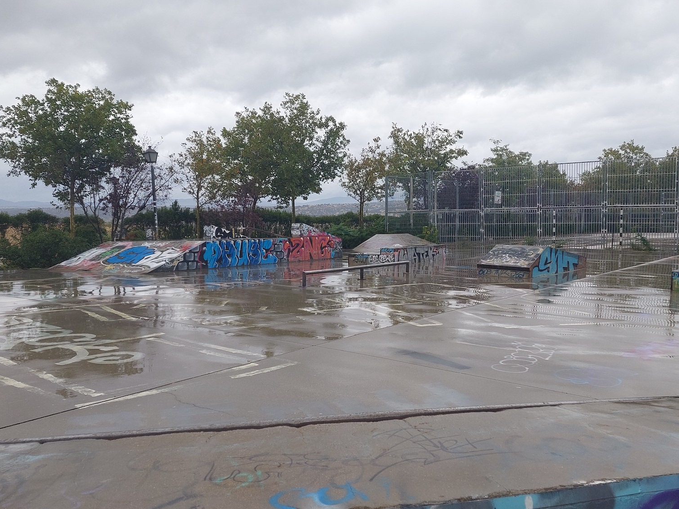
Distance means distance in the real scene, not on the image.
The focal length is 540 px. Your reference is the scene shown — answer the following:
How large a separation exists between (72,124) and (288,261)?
416 inches

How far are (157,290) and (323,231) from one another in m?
16.1

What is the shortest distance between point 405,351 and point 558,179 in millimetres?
19714

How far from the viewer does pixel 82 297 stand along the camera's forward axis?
1276 centimetres

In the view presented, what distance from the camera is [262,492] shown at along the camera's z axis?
220 centimetres

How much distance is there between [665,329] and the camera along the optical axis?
26.6 ft

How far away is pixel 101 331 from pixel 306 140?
76.7ft

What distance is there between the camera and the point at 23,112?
22327 millimetres

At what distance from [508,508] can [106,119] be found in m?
24.7

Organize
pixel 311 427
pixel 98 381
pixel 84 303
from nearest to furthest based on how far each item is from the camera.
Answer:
1. pixel 311 427
2. pixel 98 381
3. pixel 84 303

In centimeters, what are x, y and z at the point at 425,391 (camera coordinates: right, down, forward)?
(88, 139, 543)

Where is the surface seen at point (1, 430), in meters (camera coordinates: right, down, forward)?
(-2.88, 1.51, 4.66)

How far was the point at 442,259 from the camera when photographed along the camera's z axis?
22.7 m

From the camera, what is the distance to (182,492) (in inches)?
87.6

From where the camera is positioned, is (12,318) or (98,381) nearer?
(98,381)

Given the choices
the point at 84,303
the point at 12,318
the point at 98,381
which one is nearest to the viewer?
the point at 98,381

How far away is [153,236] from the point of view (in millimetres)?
27744

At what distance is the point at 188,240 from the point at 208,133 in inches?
368

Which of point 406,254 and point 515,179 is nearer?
point 406,254

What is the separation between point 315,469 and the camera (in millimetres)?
2452

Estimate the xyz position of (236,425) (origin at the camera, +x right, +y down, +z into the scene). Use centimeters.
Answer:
(-62, 102, 322)

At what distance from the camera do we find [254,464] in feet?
8.27

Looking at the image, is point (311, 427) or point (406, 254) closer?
point (311, 427)
